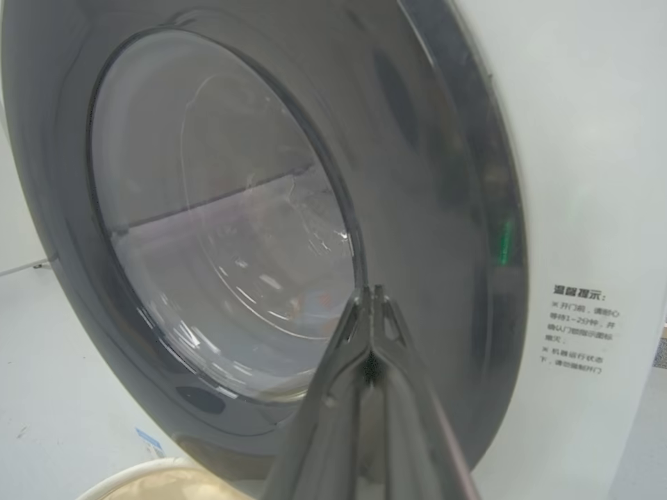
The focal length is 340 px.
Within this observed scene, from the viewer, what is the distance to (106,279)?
382mm

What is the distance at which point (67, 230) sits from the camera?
354 mm

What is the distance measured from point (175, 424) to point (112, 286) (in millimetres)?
163

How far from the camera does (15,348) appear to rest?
1200 mm

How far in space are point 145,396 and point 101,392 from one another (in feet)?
2.316

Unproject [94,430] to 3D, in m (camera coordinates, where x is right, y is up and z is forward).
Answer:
(-0.539, -0.408, 0.814)

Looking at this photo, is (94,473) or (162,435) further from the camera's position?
(94,473)

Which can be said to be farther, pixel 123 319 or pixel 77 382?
pixel 77 382

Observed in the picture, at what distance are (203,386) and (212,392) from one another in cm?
1.4

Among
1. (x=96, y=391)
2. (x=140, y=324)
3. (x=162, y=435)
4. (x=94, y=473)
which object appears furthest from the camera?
(x=96, y=391)

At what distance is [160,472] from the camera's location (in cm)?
43.8

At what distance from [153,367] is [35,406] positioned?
815mm

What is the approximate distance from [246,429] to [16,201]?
6.964ft

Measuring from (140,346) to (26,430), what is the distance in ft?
2.428

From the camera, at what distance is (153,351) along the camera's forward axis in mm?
388

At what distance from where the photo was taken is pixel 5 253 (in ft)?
5.882

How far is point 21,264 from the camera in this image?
1848 mm

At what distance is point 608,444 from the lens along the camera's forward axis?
168 mm

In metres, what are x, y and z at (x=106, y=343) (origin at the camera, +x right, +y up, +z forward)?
(-0.249, -0.103, 0.398)

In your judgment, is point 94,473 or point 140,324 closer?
point 140,324

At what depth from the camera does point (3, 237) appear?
1776mm

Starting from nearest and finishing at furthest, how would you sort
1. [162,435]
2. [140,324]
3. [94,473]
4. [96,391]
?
[140,324] → [162,435] → [94,473] → [96,391]

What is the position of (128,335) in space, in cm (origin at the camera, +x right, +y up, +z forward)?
(-22.1, -9.3, 39.2)
